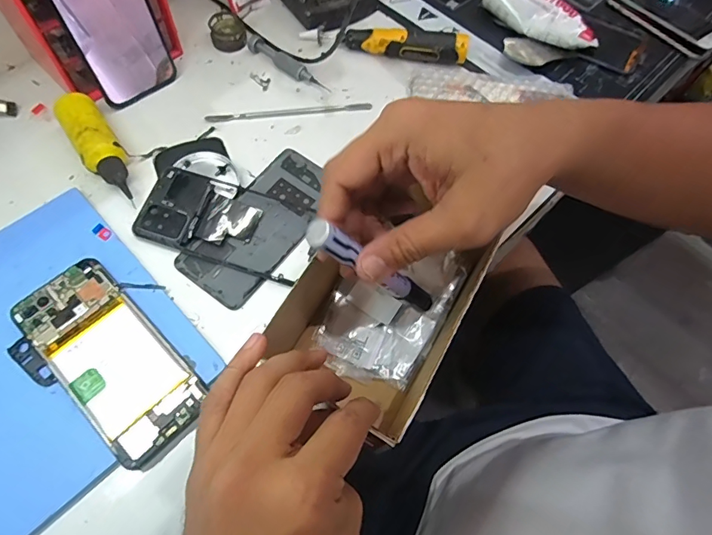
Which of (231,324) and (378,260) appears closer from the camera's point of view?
(378,260)

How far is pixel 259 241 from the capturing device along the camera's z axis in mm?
393

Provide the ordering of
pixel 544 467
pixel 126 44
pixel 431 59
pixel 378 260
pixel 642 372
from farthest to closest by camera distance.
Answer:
1. pixel 642 372
2. pixel 431 59
3. pixel 126 44
4. pixel 544 467
5. pixel 378 260

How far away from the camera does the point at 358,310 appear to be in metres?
0.356

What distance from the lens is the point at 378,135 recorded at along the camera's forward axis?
23.0 cm

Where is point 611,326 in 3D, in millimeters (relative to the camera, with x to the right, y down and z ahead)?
(681, 157, 1223)

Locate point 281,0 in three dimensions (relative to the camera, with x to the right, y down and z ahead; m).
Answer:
(-0.089, -0.319, 0.534)

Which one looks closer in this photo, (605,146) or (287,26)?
(605,146)

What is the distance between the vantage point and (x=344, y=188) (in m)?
0.242

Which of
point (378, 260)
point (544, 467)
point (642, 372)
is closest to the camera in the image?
point (378, 260)

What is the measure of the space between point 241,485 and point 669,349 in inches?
52.29

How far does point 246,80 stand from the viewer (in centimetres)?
48.1

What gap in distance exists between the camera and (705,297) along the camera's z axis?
3.959ft

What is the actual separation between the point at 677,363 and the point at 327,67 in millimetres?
1180

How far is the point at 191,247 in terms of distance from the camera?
38.0 cm

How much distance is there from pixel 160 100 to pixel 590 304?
3.877ft

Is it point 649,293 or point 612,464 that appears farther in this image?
point 649,293

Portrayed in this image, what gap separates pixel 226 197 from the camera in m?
0.400

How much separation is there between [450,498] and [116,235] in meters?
0.371

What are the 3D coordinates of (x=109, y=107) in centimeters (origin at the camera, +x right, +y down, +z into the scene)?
(-24.5, -15.8, 44.2)

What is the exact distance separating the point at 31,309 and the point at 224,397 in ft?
0.709

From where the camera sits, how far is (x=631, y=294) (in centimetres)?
125.2

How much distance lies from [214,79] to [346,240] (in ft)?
1.115
